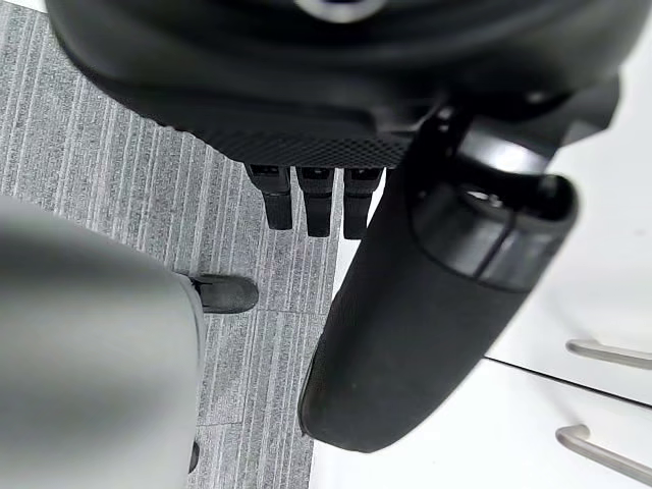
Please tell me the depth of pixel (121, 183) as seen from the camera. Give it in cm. 48.8
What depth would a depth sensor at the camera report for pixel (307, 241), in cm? 60.9
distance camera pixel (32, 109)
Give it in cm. 44.4
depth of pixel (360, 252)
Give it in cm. 4.9
